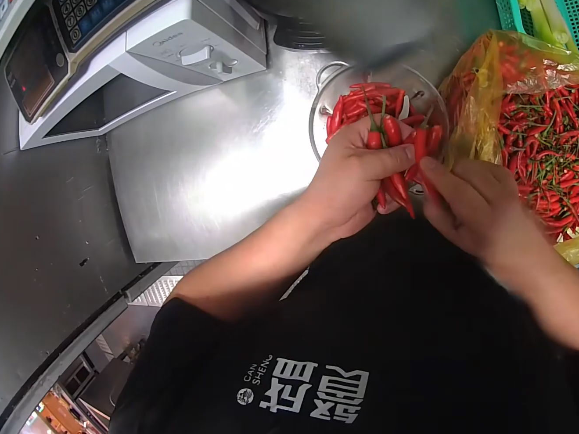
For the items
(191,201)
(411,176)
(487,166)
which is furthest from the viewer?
(191,201)

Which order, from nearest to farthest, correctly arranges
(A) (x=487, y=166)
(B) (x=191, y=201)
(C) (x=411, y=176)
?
(A) (x=487, y=166) → (C) (x=411, y=176) → (B) (x=191, y=201)

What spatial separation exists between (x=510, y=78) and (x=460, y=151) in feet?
0.476

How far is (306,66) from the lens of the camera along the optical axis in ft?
1.300

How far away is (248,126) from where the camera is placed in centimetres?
44.7

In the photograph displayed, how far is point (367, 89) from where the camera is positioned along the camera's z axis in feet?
1.091

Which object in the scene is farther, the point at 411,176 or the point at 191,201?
the point at 191,201

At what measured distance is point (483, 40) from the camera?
234 millimetres

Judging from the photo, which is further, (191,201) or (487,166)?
(191,201)

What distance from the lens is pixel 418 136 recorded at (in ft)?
0.650

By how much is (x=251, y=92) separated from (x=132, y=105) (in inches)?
10.04

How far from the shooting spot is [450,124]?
280 millimetres

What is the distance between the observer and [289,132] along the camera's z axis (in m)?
0.432

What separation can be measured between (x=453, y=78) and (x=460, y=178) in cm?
21.6

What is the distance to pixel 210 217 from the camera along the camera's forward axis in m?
0.518

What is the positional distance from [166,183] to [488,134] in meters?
0.558

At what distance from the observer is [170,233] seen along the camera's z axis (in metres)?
0.545

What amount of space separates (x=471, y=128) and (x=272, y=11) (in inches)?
10.22

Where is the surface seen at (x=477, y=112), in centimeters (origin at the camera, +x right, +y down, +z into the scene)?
(21.4, -12.8, 24.2)

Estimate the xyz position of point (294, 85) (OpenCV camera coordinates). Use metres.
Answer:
(0.000, -0.218, 0.409)

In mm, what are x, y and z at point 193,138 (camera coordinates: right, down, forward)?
(-188, -148, 480)

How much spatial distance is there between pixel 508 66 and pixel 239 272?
42.6cm
